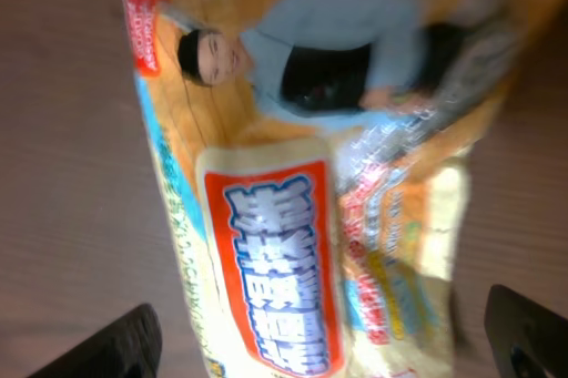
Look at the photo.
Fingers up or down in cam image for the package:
up
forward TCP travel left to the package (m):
0.03
